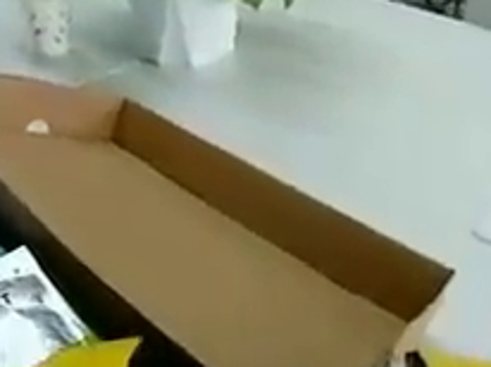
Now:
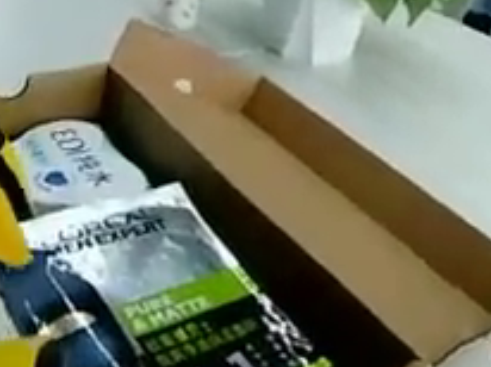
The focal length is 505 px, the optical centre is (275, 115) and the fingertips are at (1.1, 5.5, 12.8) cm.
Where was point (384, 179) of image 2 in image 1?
[266, 193]
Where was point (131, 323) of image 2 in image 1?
out of view
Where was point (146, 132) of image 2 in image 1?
out of view
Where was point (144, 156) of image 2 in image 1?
out of view
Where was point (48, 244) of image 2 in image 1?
out of view
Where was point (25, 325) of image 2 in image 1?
out of view
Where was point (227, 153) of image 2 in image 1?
[76, 202]
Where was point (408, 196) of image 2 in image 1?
[294, 207]
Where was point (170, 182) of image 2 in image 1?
[17, 247]
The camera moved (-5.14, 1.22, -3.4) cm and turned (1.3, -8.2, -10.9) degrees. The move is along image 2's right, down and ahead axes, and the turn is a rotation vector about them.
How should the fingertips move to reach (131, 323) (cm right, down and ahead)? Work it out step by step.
In image 1: out of view, so can't triangulate
Depth ≈ 19.1 cm
Right of the camera ≈ -6.0 cm
Down from the camera ≈ 8.6 cm
From the fingertips = (right, down, depth) − fingertips = (-6.0, 8.6, 19.1) − (1.1, 5.5, 12.8) = (-7.1, 3.1, 6.3) cm
Is that point where the fingertips would close? no
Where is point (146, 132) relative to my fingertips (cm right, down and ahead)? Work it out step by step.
In image 1: out of view, so can't triangulate
Depth ≈ 31.2 cm
Right of the camera ≈ -8.2 cm
Down from the camera ≈ 1.0 cm
From the fingertips = (right, down, depth) − fingertips = (-8.2, 1.0, 31.2) − (1.1, 5.5, 12.8) = (-9.3, -4.5, 18.4) cm
Is that point where the fingertips would close? no
